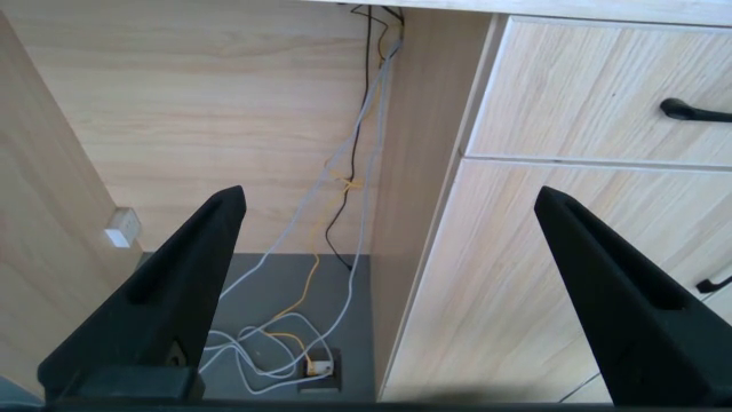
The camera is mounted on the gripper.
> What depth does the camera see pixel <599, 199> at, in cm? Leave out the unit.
40
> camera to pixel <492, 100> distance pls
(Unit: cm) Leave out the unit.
31
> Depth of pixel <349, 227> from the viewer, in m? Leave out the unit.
1.13
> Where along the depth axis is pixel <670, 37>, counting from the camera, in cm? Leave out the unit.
28
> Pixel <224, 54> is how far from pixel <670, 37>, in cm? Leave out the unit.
73
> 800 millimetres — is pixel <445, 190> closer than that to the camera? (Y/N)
Y
